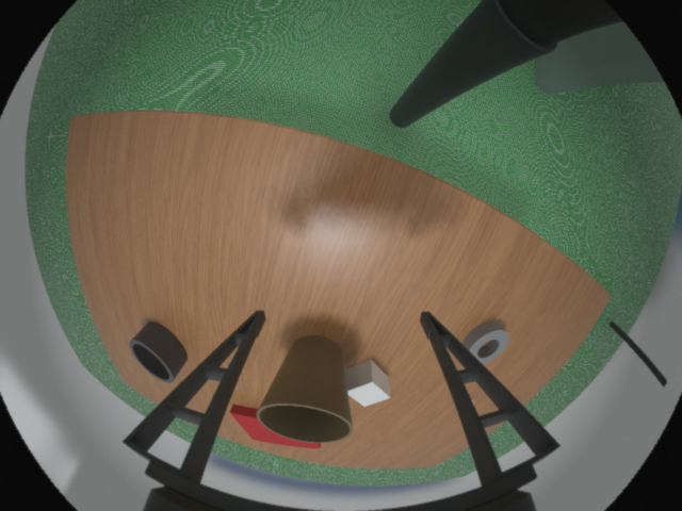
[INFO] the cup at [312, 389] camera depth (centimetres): 16.6
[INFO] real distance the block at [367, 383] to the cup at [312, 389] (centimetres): 8.4
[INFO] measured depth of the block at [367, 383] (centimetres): 22.5
